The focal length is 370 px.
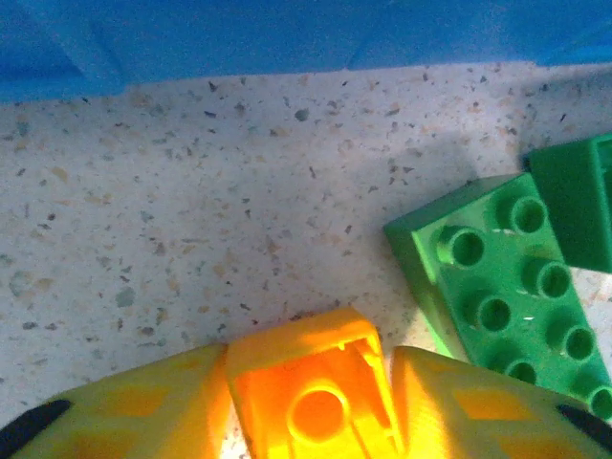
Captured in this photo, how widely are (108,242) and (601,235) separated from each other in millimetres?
115

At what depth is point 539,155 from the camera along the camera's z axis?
3.80 inches

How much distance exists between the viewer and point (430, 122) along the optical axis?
10.0 cm

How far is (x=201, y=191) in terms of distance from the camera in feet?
0.30

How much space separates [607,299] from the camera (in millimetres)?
111

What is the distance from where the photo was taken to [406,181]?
0.327 feet

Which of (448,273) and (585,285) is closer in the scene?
(448,273)

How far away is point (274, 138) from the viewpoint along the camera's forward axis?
3.69 inches

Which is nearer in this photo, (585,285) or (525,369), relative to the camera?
(525,369)

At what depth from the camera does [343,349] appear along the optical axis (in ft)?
0.27

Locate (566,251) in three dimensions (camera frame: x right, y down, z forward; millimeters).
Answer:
(68, 6, 96)

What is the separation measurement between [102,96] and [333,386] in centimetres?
8.4

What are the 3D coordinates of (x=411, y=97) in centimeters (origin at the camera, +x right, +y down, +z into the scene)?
(2.8, -3.5, 9.9)

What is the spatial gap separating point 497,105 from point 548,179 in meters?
0.02

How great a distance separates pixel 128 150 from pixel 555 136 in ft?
0.38

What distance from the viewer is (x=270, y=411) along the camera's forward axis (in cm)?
8.0
